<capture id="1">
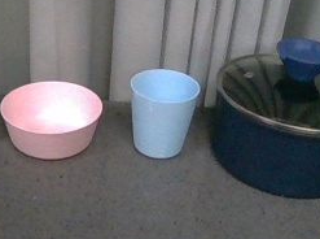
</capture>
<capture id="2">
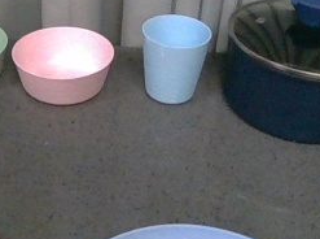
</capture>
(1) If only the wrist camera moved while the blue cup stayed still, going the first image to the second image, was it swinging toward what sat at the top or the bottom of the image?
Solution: The bottom.
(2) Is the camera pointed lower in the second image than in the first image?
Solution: Yes.
